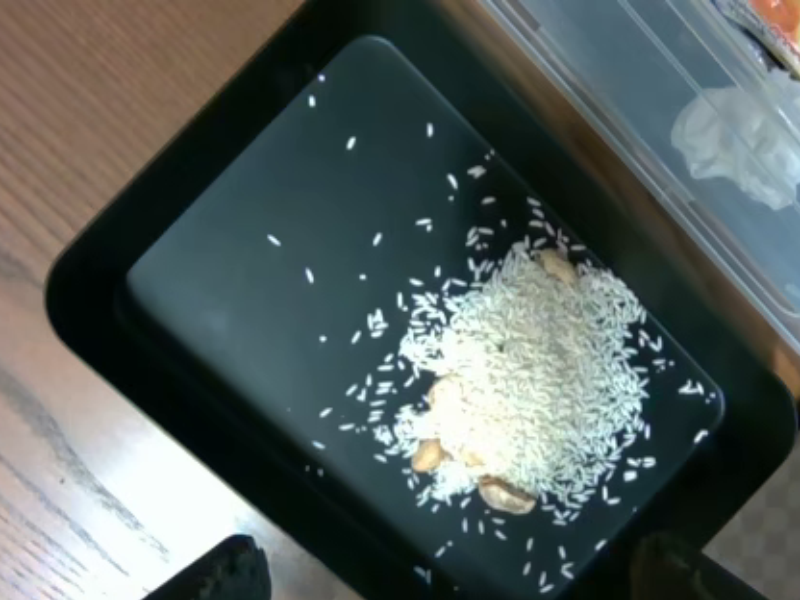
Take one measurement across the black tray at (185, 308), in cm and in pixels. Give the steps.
Real size: about 20.1 cm
Edge pixels: (270, 517), (591, 182)
Size in pixels = sqrt((591 - 270)^2 + (517 - 182)^2) = 464 px
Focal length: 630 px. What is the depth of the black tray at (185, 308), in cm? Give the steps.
Depth = focal length * real size / size in pixels = 630 * 20.1 / 464 = 27.3 cm
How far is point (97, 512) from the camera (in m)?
0.277
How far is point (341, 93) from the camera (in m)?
0.270
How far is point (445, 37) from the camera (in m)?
0.256
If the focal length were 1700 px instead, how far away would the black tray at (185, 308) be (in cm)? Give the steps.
Depth = focal length * real size / size in pixels = 1700 * 20.1 / 464 = 73.6 cm
